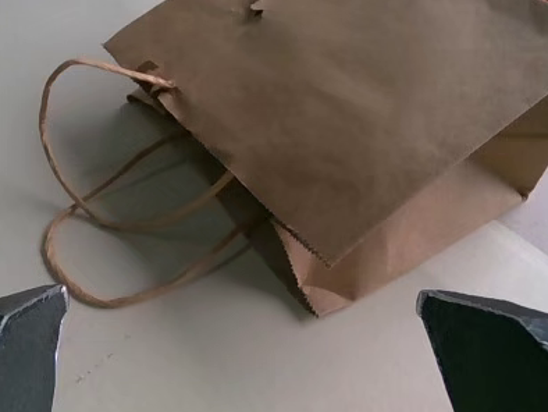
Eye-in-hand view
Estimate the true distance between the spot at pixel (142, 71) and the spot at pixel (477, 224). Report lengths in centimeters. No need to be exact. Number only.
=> 19
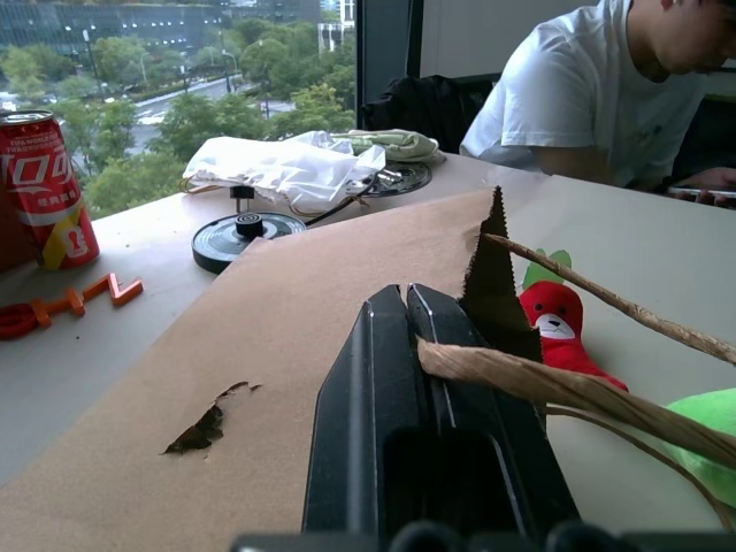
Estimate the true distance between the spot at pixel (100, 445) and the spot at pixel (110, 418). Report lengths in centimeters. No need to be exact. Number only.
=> 1
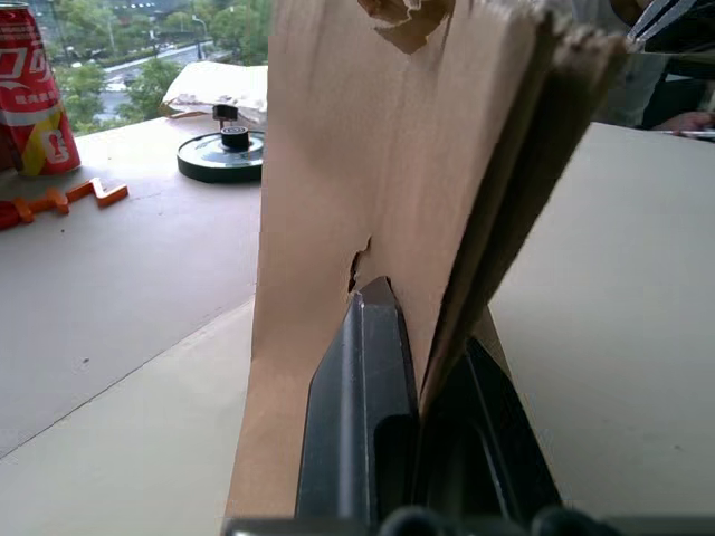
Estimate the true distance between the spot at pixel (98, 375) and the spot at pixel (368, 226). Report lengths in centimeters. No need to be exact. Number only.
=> 18
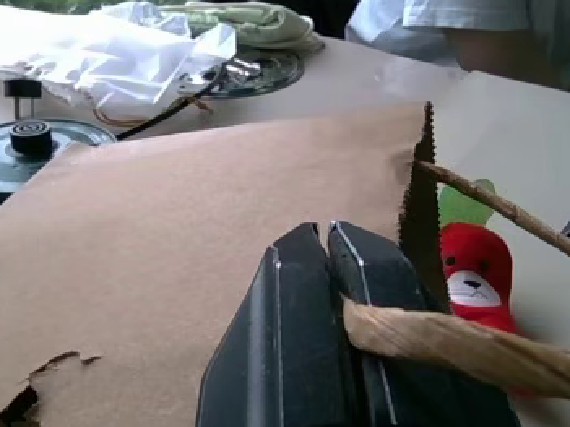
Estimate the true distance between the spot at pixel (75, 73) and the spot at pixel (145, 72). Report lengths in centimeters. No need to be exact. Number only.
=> 6
